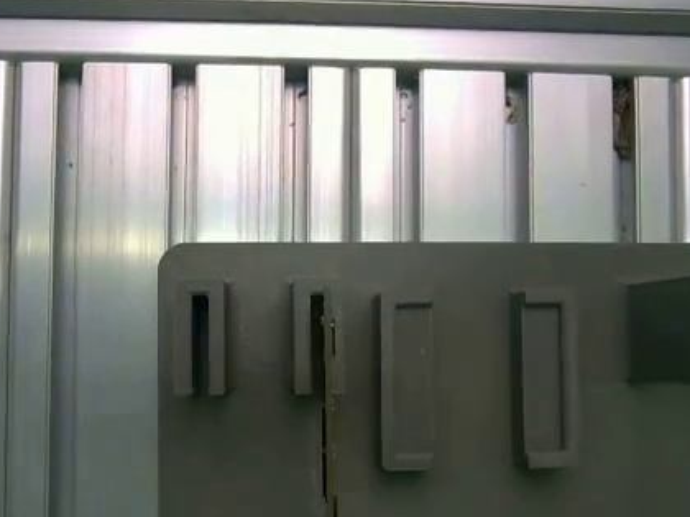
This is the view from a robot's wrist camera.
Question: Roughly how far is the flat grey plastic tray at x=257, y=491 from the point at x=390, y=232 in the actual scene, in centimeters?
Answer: 10.1 cm.

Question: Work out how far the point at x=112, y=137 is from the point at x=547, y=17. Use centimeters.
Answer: 16.3 cm.

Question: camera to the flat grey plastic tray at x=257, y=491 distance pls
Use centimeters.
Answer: 21.1 cm.

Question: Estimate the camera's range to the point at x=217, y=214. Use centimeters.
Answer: 22.8 cm.

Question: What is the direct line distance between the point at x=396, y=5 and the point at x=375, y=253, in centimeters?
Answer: 9.1 cm.

